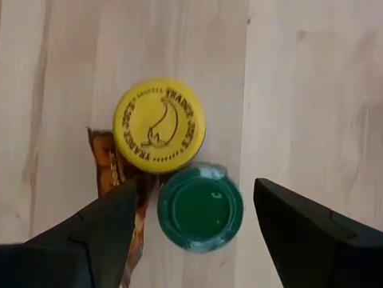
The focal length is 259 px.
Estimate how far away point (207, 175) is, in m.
0.132
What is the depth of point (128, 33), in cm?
24.4
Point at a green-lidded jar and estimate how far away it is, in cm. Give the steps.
Pixel: (199, 207)
Opposite edges: (178, 172), (222, 246)
Size in pixels = sqrt((222 - 178)^2 + (246 - 172)^2) = 86 px
Physical size ≈ 4.4 cm
Distance from the camera = focal length * physical size / size in pixels = 259 * 4.4 / 86 = 13.3 cm
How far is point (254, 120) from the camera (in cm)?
24.0
